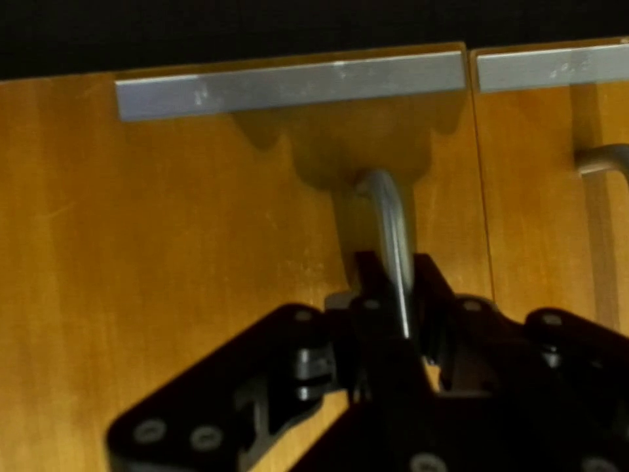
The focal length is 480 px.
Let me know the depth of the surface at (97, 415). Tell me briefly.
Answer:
Approximately 17.3 centimeters.
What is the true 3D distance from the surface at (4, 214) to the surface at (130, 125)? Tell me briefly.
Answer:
5.5 centimeters
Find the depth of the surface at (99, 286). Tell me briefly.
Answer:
About 17.4 centimeters from the camera.
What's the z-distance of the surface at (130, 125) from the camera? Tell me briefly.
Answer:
Looks like 17.4 centimeters.
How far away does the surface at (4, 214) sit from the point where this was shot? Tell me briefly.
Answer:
About 17.0 centimeters.
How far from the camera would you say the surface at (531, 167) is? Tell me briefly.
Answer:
Estimated at 18.9 centimeters.
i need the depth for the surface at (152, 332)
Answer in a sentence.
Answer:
That's 17.5 centimeters.
